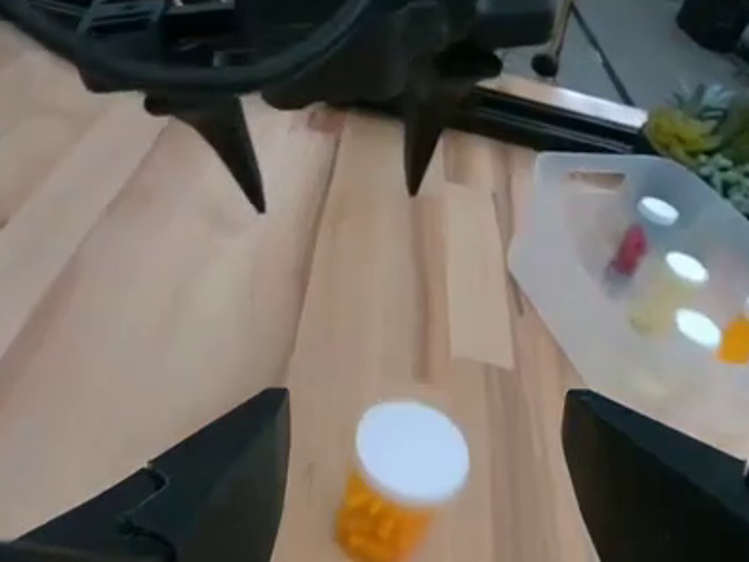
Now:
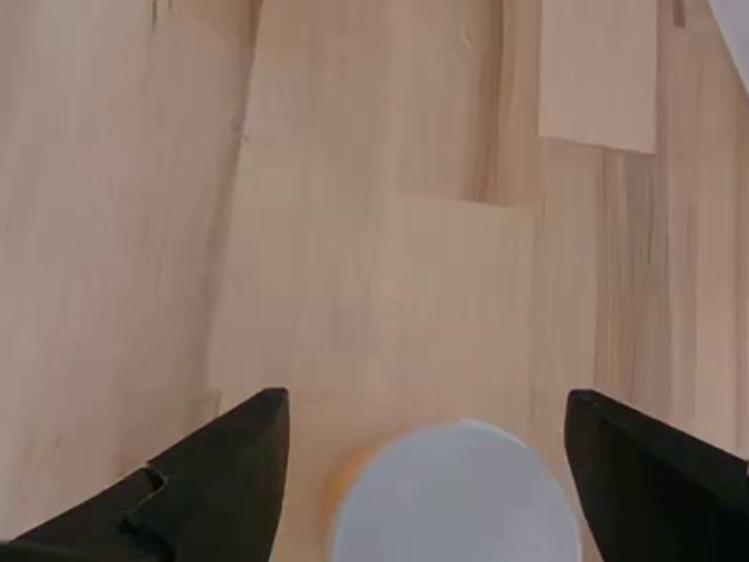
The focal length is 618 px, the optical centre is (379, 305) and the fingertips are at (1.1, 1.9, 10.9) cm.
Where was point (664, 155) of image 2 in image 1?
[519, 372]
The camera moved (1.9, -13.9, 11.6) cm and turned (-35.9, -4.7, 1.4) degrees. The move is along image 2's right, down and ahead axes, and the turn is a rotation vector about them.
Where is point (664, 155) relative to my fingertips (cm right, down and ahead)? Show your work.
Match in image 1: (519, 372)
Lens distortion: small
Without the rotation = (519, 372) rotated by (35.9, 4.7, -1.4) degrees = (597, -57)
Shift in y = -57 − 155 = -212 px
Pixels from centre = -57 − 305 = -362 px
Depth = (focal length × move down − pixels from centre × move ahead) / shift = (618 × (-13.9) − (-362) × 11.6) / (-212) = (-8590.2 − (-4199.2)) / (-212) = -4391 / (-212) = 20.7 cm
Right of the camera = (x − centre x) × depth / focal length = (664 − 379) × 20.7 / 618 = 9.5 cm
Down from the camera = (y − centre y) × depth / focal length = (155 − 305) × 20.7 / 618 = -5.0 cm
Offset = (right, down, depth) − fingertips = (9.5, -5.0, 20.7) − (1.1, 1.9, 10.9) = (8.4, -6.9, 9.8) cm
Between the fingers? no
